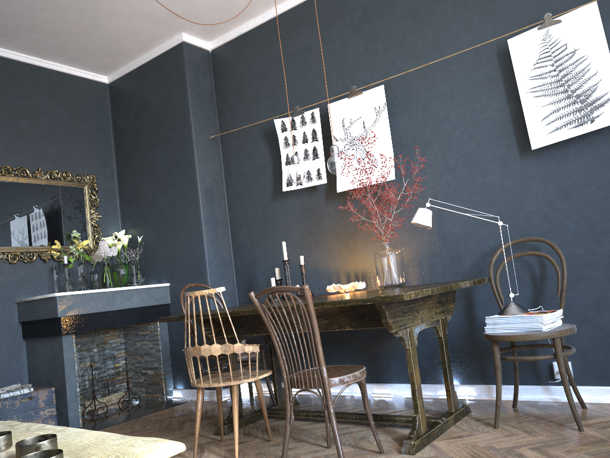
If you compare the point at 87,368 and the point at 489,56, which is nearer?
the point at 489,56

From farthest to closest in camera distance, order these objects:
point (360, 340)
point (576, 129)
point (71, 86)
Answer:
point (71, 86) → point (360, 340) → point (576, 129)

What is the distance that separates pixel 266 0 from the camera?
4.04 m

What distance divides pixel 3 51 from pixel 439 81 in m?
3.46

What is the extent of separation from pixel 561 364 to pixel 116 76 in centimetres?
440

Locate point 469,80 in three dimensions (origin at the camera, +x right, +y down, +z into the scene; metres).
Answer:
(1.01, -0.97, 3.26)

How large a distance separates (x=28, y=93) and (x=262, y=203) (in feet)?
7.17

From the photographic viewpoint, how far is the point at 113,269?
14.8 ft

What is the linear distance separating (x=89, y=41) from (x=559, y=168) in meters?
3.68

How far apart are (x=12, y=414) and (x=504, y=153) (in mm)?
3488

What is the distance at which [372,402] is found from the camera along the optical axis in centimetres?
345

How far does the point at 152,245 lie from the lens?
15.3ft

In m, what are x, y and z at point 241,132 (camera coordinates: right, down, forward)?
(-0.53, -0.88, 4.42)

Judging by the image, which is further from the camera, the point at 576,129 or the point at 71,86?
the point at 71,86

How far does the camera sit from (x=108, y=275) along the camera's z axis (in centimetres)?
439

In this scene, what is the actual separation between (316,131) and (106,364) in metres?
2.69

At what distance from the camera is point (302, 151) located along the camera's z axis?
3.92 metres

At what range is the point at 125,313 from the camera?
4171 mm

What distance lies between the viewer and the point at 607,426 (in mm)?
2419

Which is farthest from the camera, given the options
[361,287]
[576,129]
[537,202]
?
[361,287]

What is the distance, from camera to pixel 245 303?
440cm

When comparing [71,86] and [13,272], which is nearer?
[13,272]

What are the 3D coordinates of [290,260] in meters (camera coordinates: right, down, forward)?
(-0.11, 0.18, 4.11)
